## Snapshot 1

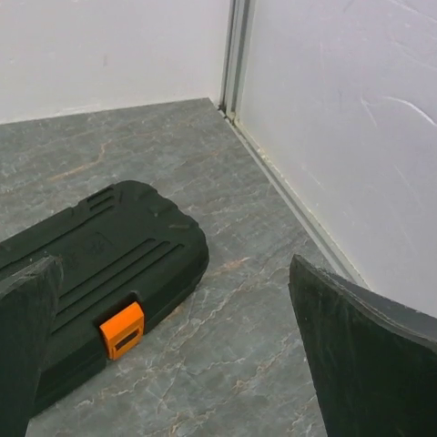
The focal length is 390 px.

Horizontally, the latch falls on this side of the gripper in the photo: left
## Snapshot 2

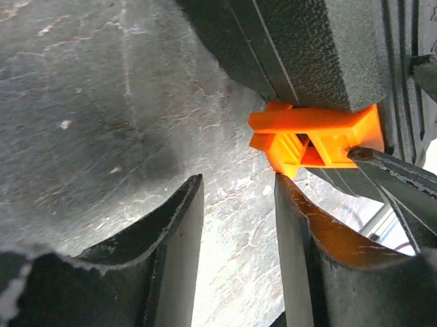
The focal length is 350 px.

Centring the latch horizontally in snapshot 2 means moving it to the left.
